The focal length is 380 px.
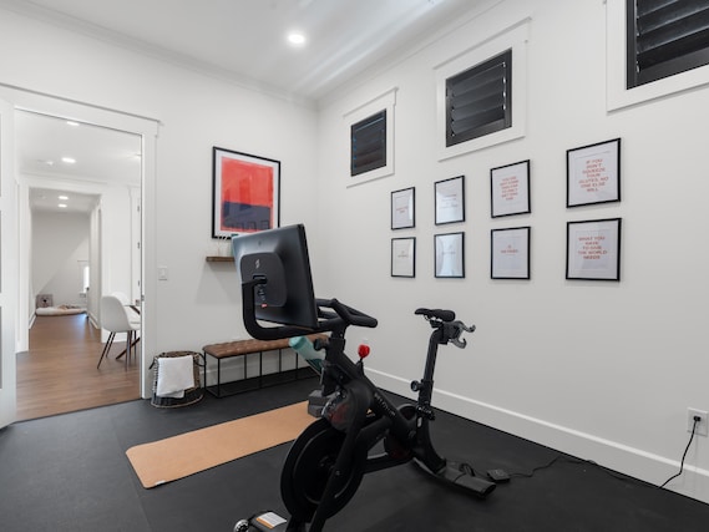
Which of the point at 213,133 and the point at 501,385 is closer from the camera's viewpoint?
the point at 501,385

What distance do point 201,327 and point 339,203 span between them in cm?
203

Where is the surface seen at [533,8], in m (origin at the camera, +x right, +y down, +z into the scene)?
(1.26, -1.81, 2.66)

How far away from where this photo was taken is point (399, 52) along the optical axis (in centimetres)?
366

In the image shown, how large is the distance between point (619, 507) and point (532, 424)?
75 cm

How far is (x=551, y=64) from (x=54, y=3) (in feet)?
12.4

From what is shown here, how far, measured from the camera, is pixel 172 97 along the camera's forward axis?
12.2ft

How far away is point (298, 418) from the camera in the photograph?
3076mm

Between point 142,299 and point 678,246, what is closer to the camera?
point 678,246

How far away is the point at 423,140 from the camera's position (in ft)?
11.4

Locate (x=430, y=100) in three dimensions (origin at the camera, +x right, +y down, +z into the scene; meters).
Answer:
(0.68, -1.48, 3.40)

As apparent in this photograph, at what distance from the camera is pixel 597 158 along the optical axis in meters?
2.37

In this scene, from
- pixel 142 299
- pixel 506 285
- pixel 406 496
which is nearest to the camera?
pixel 406 496

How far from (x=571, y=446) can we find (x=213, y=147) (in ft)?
13.2

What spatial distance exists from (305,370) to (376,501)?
8.59 feet

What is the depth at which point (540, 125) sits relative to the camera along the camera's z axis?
105 inches

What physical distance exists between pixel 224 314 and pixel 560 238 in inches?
127

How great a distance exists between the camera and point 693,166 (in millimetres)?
2014

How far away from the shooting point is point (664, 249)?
6.92ft

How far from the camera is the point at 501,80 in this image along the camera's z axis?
9.40ft

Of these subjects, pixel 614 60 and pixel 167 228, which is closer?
pixel 614 60

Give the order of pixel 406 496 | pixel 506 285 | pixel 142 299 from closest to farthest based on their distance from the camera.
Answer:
pixel 406 496, pixel 506 285, pixel 142 299

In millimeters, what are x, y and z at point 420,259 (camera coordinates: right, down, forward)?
(610, -57, 3513)
